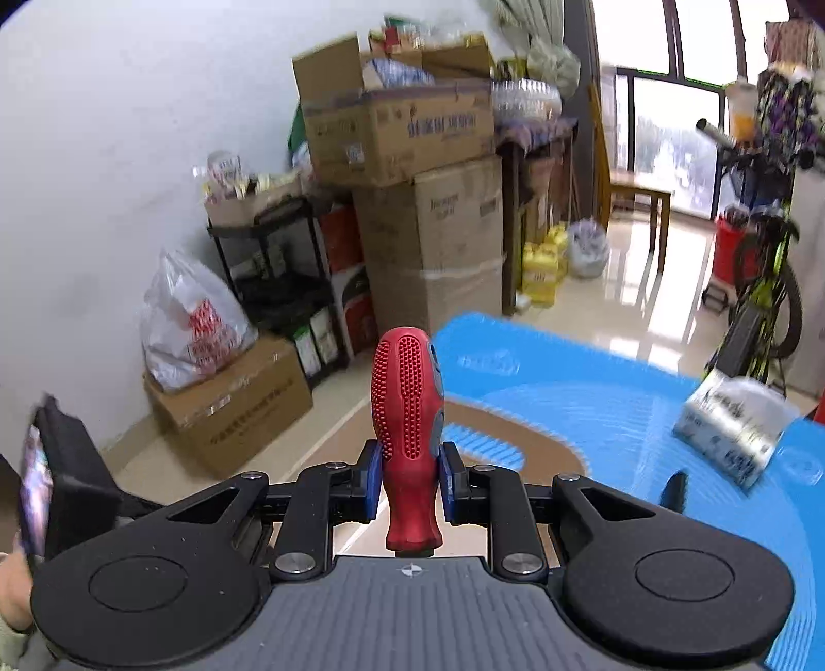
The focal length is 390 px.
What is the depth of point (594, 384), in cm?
47.3
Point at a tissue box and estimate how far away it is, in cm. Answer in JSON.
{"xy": [717, 425], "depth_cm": 32.3}
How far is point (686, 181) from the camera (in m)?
2.115
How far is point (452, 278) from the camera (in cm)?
107.5
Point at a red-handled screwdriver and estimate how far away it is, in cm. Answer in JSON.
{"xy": [408, 392], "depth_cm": 12.7}
